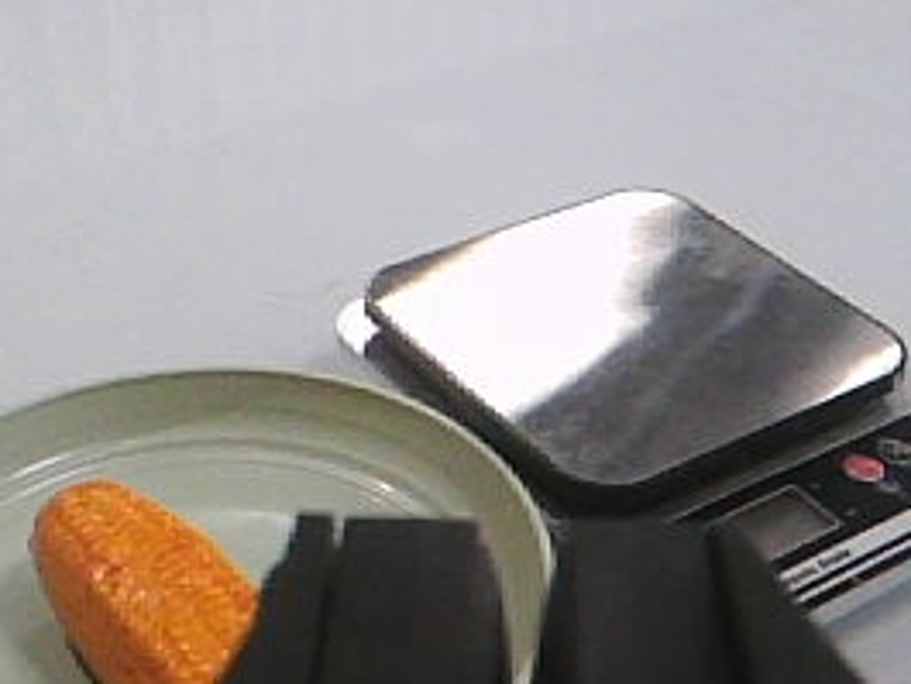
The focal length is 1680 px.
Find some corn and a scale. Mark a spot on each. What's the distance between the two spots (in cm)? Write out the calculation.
Corn: pixel (152, 603), depth ≈ 41.2 cm
Scale: pixel (634, 352), depth ≈ 53.0 cm
Gap in the image plane ≈ 13.6 cm
Depth gap = 53.0 - 41.2 = 11.8 cm
Total distance = √(gap in the image plane² + depth gap²) = √(13.6² + 11.8²) = 18.0 cm
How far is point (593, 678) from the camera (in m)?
0.10
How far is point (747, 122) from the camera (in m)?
0.77
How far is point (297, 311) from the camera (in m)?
0.62
